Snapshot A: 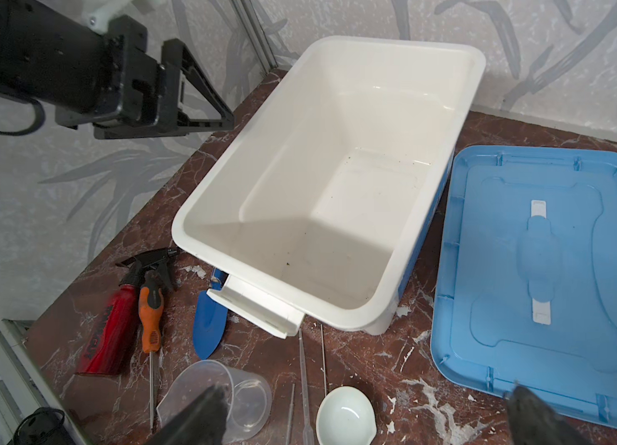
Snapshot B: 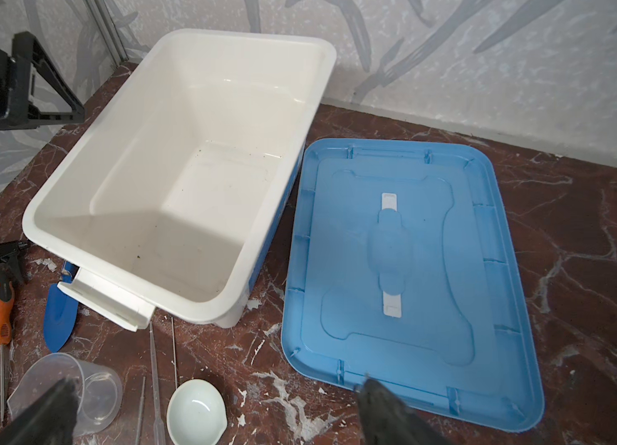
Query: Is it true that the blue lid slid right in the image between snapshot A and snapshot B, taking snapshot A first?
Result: No
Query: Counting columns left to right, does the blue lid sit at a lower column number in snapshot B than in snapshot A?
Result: Yes
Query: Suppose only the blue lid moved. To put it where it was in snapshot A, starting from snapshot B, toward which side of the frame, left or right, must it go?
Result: Right
